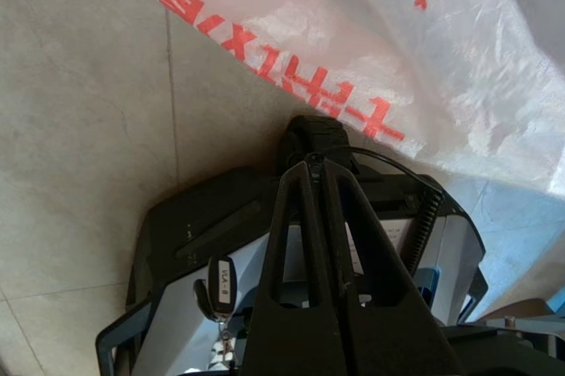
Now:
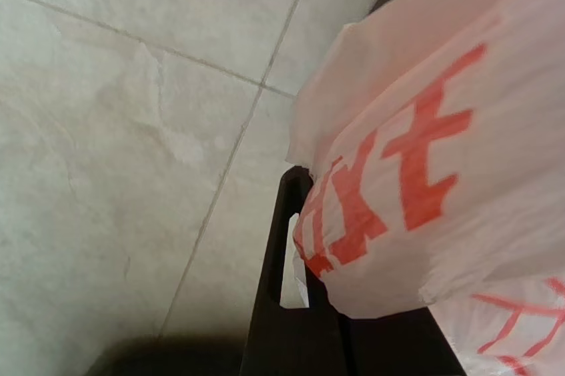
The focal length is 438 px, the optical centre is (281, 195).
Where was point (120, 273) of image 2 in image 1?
[121, 130]
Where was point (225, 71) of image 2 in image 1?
out of view
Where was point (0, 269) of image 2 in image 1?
[23, 163]
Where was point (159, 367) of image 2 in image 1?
[186, 199]
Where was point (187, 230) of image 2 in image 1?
[158, 64]
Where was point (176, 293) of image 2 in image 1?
[175, 134]
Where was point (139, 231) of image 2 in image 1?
[119, 80]
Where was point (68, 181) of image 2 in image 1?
[41, 49]
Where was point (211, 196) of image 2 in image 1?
[164, 22]
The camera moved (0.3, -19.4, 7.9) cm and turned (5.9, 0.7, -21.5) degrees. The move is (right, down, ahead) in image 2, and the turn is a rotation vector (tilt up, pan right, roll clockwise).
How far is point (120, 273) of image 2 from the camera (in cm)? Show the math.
Same point in image 1: (121, 130)
Lens distortion: small
Corrected for the turn = (121, 130) rotated by (-5.9, -0.7, 21.5) degrees = (144, 120)
Disparity in y = 120 - 273 = -153 px
Pixels from centre = 120 - 195 = -75 px
Depth = (focal length · move down - pixels from centre · move ahead) / disparity = (438 · (-19.4) - (-75) · 7.9) / (-153) = (-8497.2 - (-592.5)) / (-153) = -7904.7 / (-153) = 51.7 cm
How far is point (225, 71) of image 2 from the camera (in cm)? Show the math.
Same point in image 1: out of view, so can't triangulate
Depth ≈ 38.6 cm
